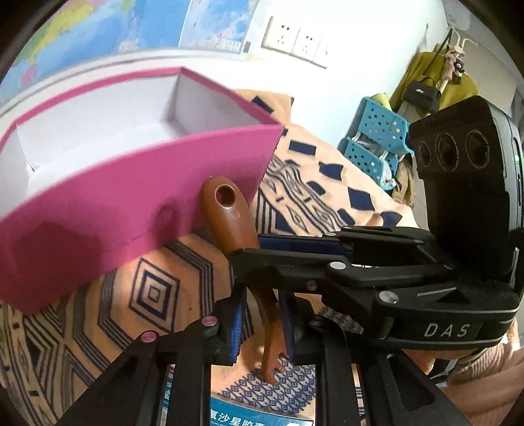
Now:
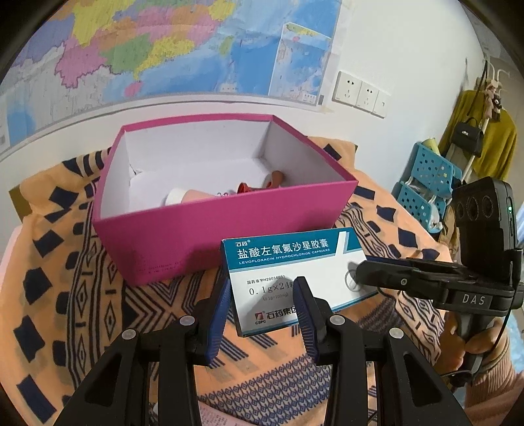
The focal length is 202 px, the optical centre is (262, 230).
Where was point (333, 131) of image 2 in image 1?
[263, 83]
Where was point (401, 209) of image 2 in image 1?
[349, 165]
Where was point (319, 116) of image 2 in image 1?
[245, 66]
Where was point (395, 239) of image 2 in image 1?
[345, 202]
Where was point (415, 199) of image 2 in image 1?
[364, 155]
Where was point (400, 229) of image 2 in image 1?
[350, 189]
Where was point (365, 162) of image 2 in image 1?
[304, 117]
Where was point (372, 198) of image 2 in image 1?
[312, 154]
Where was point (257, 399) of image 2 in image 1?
out of view
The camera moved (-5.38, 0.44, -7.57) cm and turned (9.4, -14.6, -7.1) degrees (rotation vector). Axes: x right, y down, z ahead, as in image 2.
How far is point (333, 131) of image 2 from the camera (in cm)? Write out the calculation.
Same point in image 1: (263, 83)
Lens distortion: too large to triangulate
Depth by eye ≈ 48.8 cm
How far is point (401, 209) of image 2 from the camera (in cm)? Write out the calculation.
Same point in image 1: (349, 165)
Lens distortion: too large to triangulate
Depth by eye ≈ 41.7 cm
